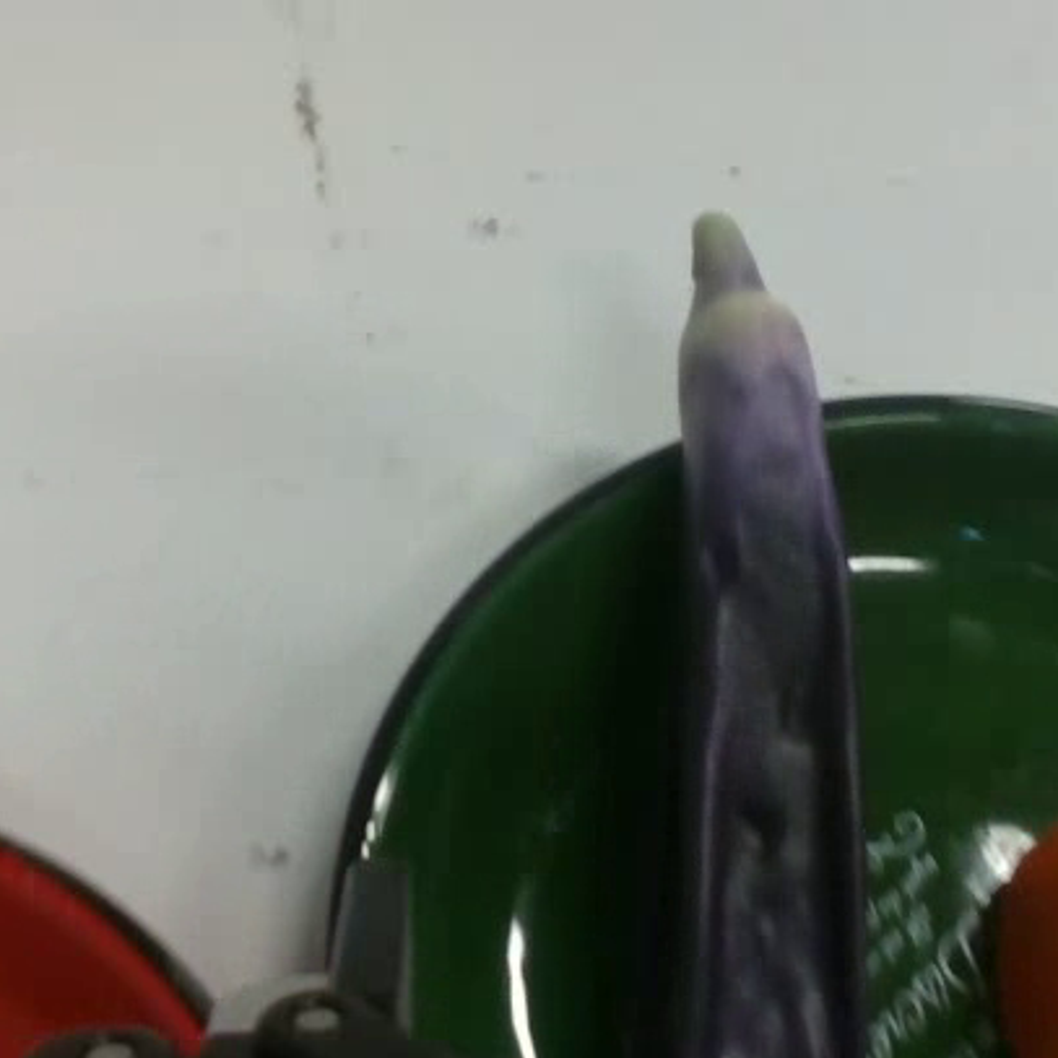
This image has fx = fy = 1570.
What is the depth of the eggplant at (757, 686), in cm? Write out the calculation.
True span ≈ 3.0 cm
Opposite edges: (684, 686), (853, 686)
Span in the image = 853 − 684 = 169 px
Distance from the camera = focal length × true span / span in the image = 1570 × 3.0 / 169 = 27.9 cm
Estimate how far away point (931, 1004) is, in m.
0.297
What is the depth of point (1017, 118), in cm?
38.6
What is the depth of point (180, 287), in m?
0.380
